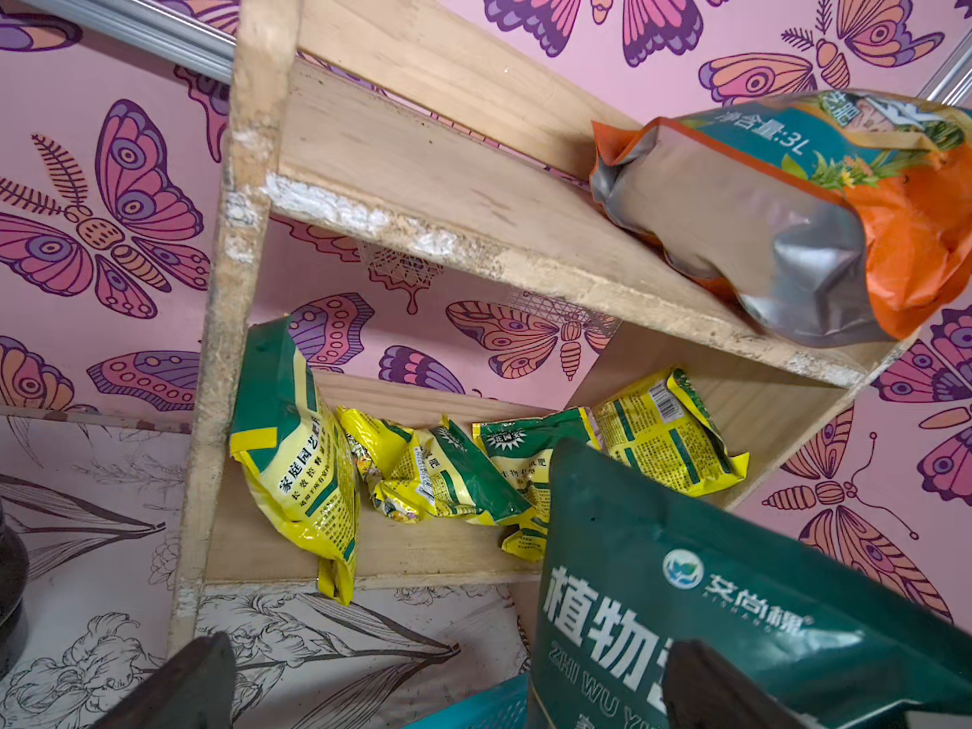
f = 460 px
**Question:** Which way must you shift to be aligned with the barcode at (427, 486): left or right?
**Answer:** left

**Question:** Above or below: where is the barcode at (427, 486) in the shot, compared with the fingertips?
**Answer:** above

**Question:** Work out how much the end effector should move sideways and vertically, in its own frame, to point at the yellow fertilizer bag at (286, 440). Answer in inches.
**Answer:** 3.0 inches to the left, 1.0 inches down

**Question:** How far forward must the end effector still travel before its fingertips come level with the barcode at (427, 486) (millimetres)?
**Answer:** 174 millimetres

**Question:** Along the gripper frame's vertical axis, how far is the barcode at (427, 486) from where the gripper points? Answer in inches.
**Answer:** 3.4 inches down

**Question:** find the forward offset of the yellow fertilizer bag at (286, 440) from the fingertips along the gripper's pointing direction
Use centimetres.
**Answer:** 12.5 centimetres

